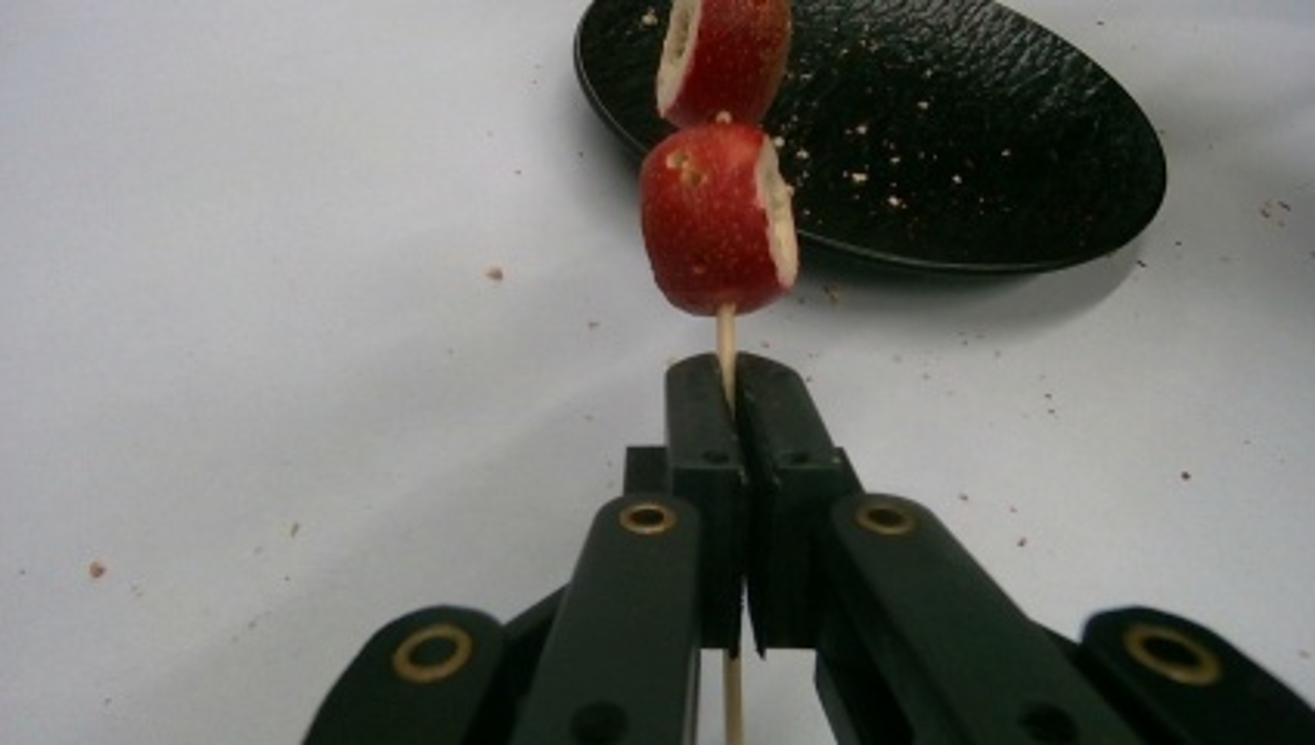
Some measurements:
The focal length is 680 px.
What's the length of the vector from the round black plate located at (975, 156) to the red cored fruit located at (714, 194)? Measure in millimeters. about 193 millimeters
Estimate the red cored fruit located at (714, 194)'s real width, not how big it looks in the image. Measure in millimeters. about 20 millimeters
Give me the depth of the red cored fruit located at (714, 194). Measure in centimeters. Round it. about 8 centimeters
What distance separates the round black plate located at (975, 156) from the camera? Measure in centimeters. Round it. about 24 centimeters
